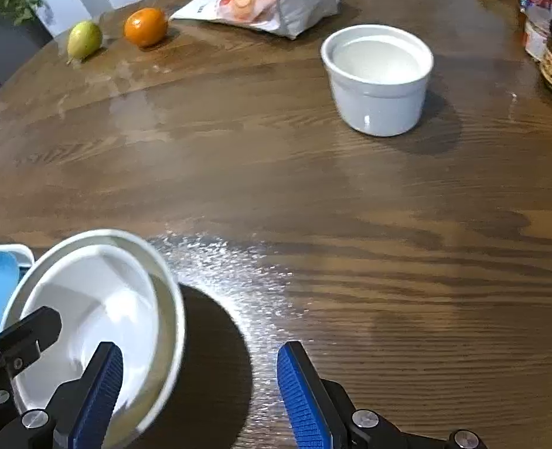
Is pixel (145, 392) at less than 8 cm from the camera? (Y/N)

N

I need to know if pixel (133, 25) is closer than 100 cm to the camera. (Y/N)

Y

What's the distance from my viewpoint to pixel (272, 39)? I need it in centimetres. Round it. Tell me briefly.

About 38 cm from the camera.

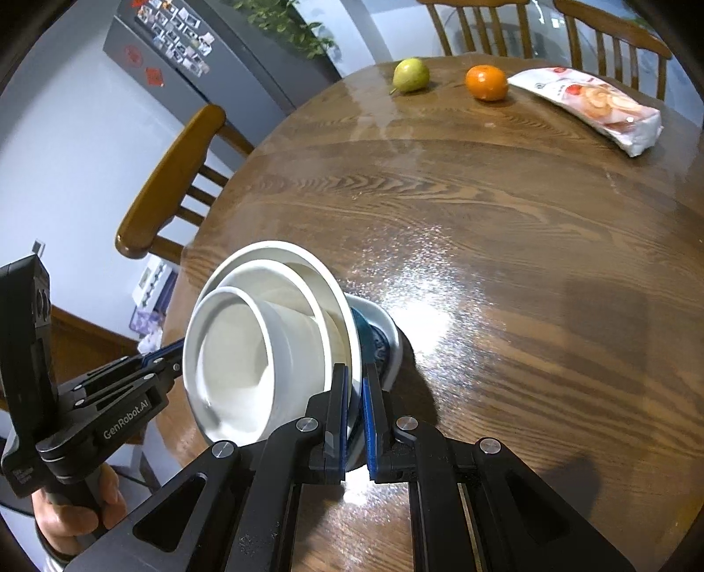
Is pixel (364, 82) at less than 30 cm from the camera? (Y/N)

N

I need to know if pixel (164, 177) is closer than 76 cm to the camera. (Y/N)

Y

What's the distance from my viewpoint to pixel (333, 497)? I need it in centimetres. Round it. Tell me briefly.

About 18 cm from the camera.

